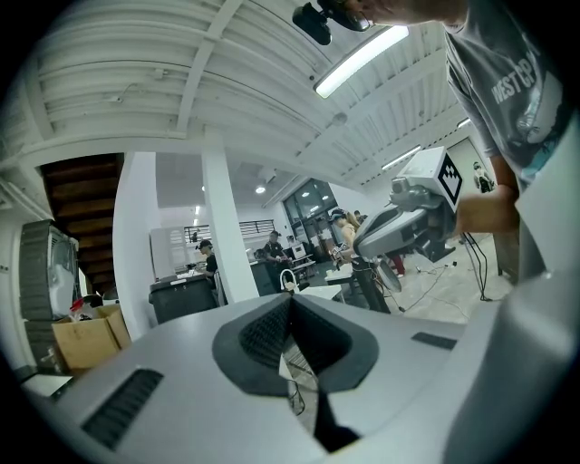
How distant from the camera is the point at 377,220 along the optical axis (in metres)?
0.184

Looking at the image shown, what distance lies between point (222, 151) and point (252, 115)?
0.626 meters

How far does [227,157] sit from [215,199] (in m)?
0.852

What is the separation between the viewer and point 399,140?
263.0 cm

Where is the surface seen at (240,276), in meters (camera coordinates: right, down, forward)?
(-0.381, 0.371, 1.005)

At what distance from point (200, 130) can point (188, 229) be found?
384.5 cm

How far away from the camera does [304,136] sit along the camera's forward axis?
1991mm

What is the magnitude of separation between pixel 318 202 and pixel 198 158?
395.5 centimetres

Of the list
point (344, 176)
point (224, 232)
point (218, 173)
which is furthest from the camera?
point (344, 176)

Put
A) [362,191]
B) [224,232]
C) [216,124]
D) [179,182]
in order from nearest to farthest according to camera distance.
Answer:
1. [224,232]
2. [216,124]
3. [179,182]
4. [362,191]

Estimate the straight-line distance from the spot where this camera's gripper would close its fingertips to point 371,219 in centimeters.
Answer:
15.6

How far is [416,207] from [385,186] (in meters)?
5.247

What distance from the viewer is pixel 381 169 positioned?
3867mm

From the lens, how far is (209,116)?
3.852ft

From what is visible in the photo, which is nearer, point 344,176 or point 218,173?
point 218,173

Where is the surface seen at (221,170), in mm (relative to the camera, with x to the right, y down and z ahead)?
(-680, -588, 1232)

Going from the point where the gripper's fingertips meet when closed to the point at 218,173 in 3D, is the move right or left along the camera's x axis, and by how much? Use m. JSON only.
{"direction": "left", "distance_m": 0.697}

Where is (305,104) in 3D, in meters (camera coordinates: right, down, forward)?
(0.214, -1.635, 1.419)

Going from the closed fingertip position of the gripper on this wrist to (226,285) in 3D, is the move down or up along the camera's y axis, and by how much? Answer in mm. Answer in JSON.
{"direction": "down", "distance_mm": 387}

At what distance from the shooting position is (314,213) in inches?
193.23

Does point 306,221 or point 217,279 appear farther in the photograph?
point 306,221

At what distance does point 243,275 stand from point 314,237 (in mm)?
4051

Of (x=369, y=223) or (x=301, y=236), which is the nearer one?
(x=369, y=223)

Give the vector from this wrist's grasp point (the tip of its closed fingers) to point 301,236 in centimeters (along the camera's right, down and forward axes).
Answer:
(42.8, 19.3, 491.5)

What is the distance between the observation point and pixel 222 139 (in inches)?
53.98

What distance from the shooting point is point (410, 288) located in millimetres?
1722

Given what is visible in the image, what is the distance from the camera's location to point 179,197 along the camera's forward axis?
3.411 meters
